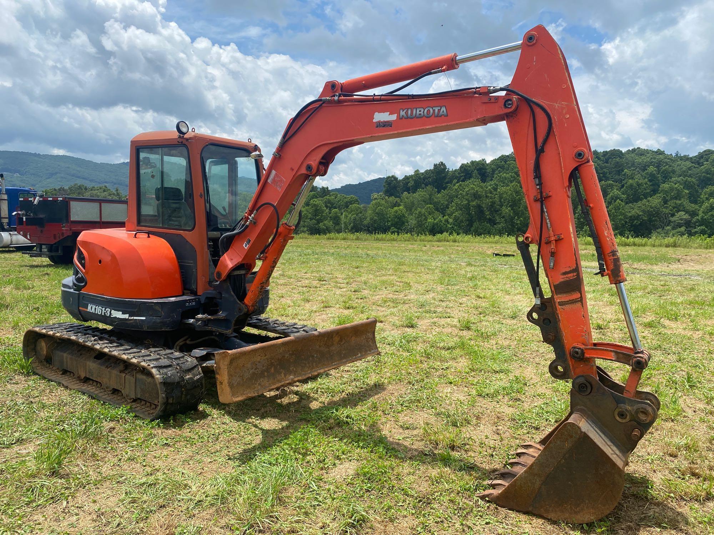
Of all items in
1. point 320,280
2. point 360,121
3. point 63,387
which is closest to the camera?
point 360,121

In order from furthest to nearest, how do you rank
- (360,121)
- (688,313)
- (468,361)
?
(688,313) → (468,361) → (360,121)

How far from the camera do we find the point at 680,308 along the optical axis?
10312 millimetres

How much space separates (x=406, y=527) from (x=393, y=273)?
1369 cm

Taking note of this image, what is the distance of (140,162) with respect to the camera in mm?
6051

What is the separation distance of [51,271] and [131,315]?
40.1 feet

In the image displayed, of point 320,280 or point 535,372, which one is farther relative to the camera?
point 320,280

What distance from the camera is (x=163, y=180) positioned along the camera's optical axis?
5.89m

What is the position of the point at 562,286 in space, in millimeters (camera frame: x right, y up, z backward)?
(1559, -148, -3635)

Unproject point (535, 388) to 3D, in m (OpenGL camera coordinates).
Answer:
(2.16, -1.47, -5.79)

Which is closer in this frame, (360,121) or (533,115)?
(533,115)

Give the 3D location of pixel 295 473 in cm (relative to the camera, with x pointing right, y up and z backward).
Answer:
(-50, -166, -385)

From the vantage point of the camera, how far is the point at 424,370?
21.1 ft

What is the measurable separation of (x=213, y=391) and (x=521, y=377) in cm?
385

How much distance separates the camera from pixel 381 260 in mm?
21719

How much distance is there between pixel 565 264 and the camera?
11.9 ft

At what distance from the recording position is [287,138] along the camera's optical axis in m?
5.12

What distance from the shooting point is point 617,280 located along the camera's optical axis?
3502 mm

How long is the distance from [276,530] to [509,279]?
44.2 ft

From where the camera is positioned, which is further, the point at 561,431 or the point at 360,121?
the point at 360,121

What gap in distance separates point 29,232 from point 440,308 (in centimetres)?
1401

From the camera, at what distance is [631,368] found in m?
3.36

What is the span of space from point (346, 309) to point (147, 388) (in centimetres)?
570
